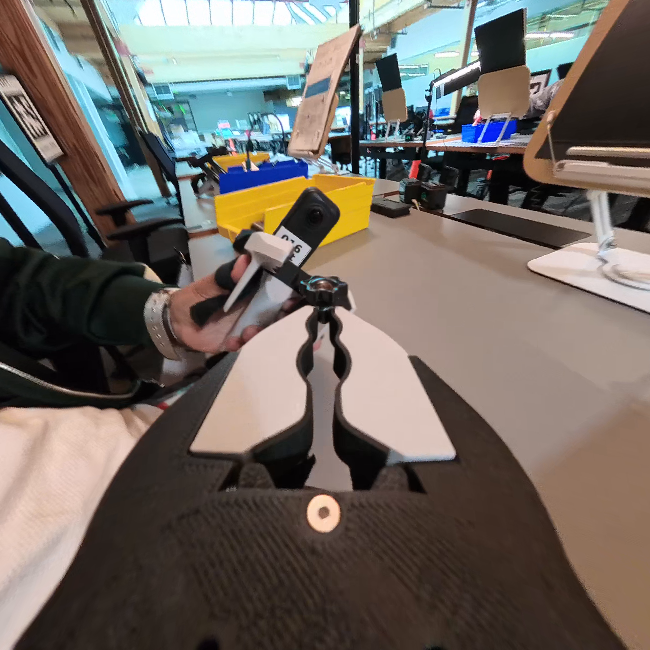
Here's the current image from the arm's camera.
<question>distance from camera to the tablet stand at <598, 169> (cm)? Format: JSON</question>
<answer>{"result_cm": 30.2}</answer>
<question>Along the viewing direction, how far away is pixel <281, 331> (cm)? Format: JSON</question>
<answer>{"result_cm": 10.8}</answer>
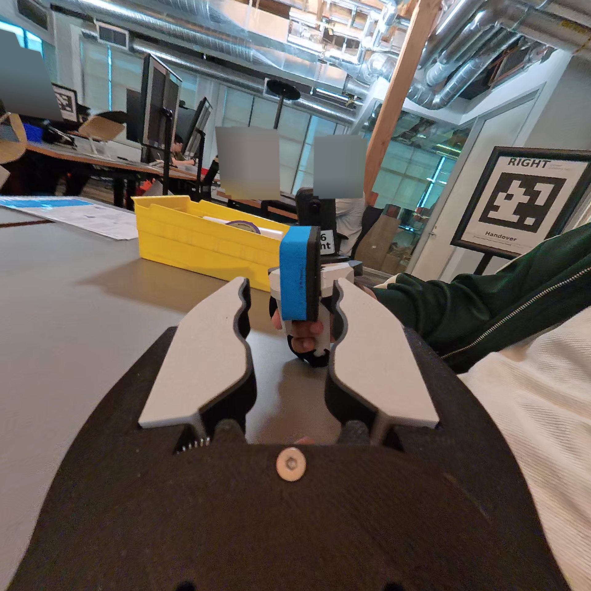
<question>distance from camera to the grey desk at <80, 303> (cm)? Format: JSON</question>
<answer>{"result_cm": 28.3}</answer>
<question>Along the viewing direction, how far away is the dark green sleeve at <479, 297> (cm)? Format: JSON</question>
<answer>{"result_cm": 37.7}</answer>
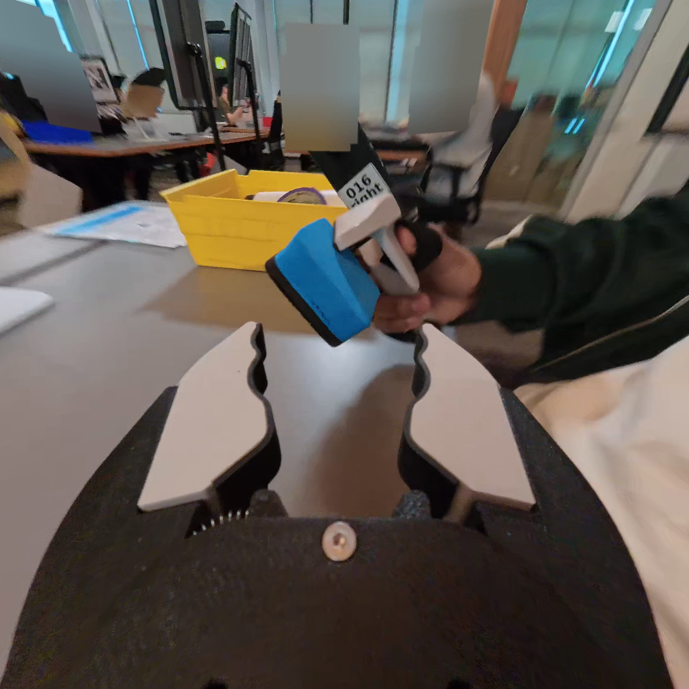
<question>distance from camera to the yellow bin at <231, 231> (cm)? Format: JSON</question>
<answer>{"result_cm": 39.4}</answer>
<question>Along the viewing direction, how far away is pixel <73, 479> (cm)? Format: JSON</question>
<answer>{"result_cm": 19.0}</answer>
